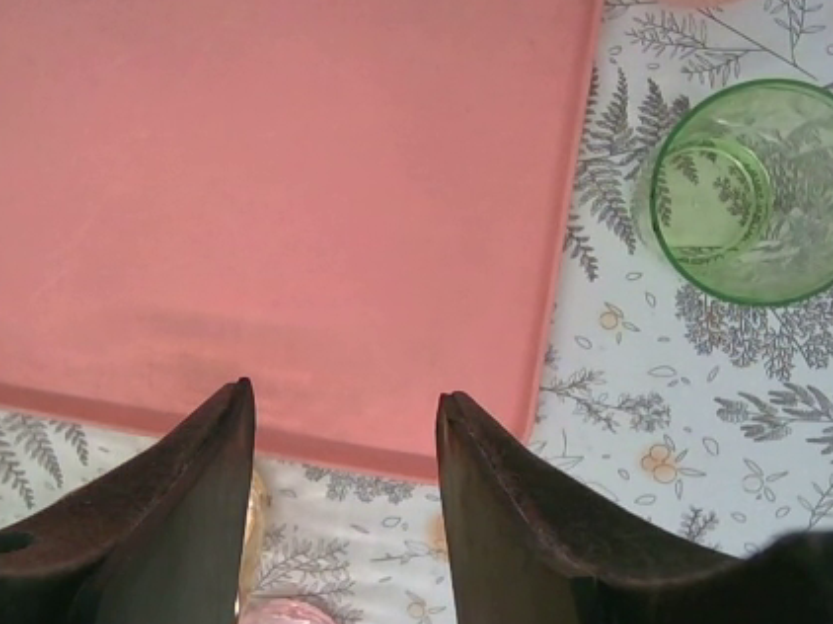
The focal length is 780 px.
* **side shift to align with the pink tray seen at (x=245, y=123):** left 0.05 meters
